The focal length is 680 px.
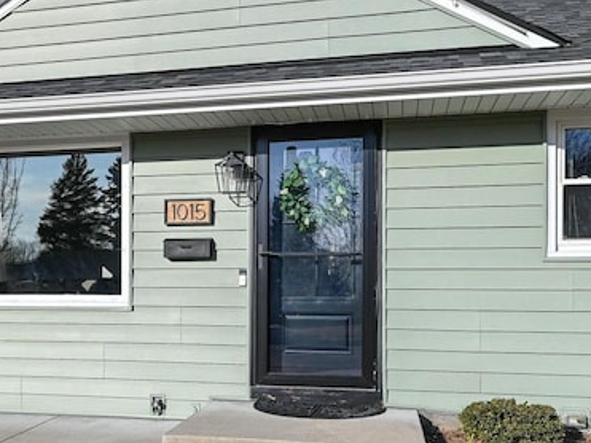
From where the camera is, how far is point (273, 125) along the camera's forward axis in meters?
5.33

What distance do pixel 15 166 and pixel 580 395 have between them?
491 centimetres

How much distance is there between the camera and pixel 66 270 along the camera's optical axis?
18.9ft

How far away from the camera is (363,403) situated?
199 inches

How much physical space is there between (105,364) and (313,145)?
245 centimetres

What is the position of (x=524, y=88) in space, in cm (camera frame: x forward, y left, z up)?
(452, -149, 86)

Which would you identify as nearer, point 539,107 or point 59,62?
point 539,107

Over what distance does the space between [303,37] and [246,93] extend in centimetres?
103

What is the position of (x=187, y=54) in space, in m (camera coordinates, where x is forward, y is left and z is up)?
(5.69, 0.91, 1.40)

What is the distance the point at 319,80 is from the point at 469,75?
98 cm

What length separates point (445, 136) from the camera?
16.9 feet

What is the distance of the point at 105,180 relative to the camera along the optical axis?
5.71 metres

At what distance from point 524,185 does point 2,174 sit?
14.3 ft

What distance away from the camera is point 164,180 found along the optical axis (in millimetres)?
5506

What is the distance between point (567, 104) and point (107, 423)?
164 inches

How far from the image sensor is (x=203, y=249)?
17.6ft

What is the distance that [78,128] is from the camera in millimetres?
5327

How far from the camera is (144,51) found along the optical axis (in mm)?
5771

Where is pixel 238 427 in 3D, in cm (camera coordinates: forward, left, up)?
(433, 37, -132)

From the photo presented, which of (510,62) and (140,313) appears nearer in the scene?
(510,62)
